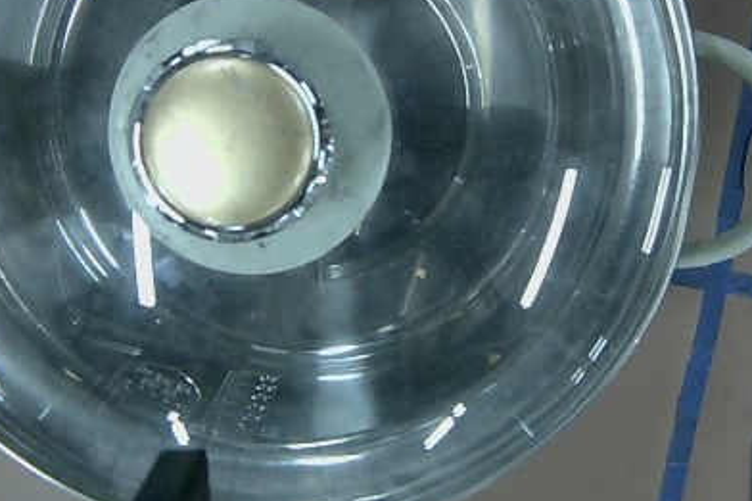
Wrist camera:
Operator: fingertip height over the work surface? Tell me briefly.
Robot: The tips are 22.8 centimetres up.
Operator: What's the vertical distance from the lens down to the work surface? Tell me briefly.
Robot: The camera is at 38.3 centimetres.
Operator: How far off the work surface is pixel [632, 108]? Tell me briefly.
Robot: Its height is 12.2 centimetres.
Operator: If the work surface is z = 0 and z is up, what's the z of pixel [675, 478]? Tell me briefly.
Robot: Its height is 0.0 centimetres.
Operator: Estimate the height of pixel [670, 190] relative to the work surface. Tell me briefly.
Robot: Its height is 12.8 centimetres.
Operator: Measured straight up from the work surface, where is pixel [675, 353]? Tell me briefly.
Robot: Its height is 0.0 centimetres.
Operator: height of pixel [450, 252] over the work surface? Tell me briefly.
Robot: Its height is 5.5 centimetres.
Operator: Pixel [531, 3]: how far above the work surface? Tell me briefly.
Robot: Its height is 8.0 centimetres.
